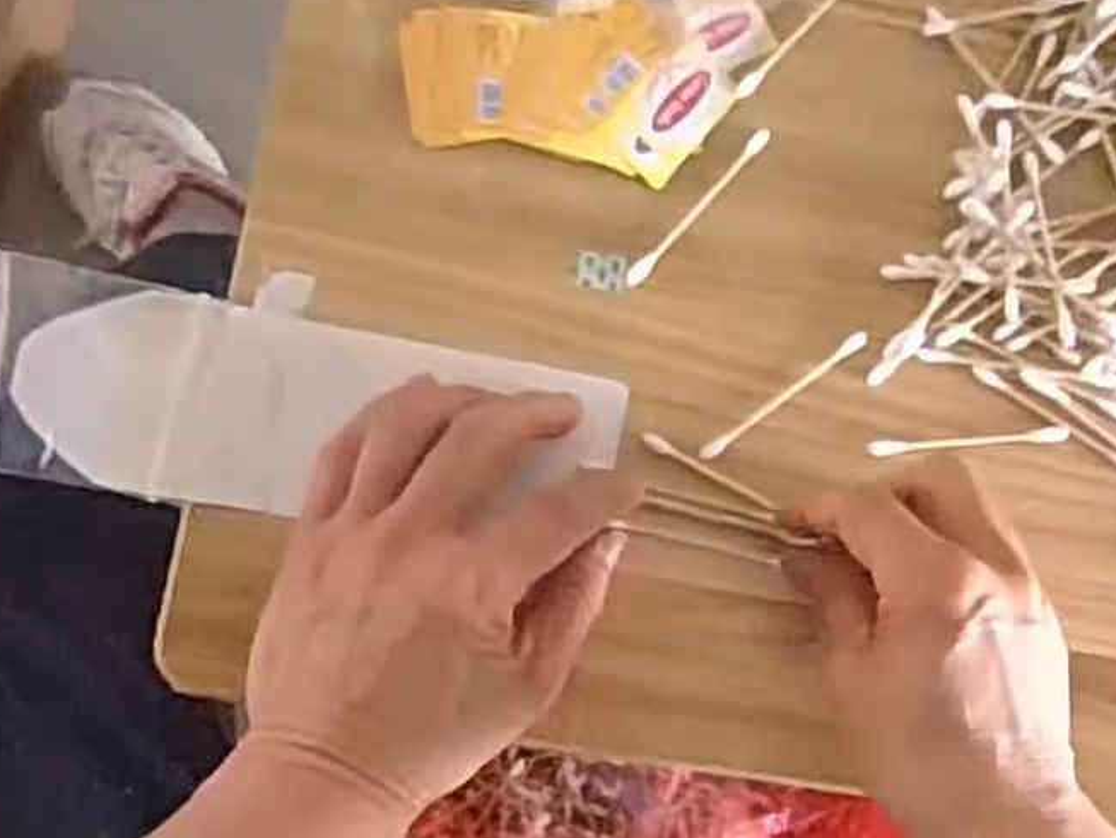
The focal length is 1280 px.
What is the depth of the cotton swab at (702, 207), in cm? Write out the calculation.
Edges: (772, 131), (625, 287)
Real size ≈ 7.6 cm
Size in pixels = √((772 − 625)² + (287 − 131)²) = 214 px
Distance from the camera = focal length × real size ÷ size in pixels = 1280 × 7.6 ÷ 214 = 45.5 cm
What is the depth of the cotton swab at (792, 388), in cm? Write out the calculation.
Edges: (700, 459), (868, 333)
Real size ≈ 7.5 cm
Size in pixels = √((868 − 700)² + (459 − 333)²) = 210 px
Distance from the camera = focal length × real size ÷ size in pixels = 1280 × 7.5 ÷ 210 = 45.7 cm
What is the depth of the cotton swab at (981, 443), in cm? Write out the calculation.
Edges: (866, 451), (1072, 434)
Real size ≈ 7.5 cm
Size in pixels = √((1072 − 866)² + (451 − 434)²) = 207 px
Distance from the camera = focal length × real size ÷ size in pixels = 1280 × 7.5 ÷ 207 = 46.4 cm
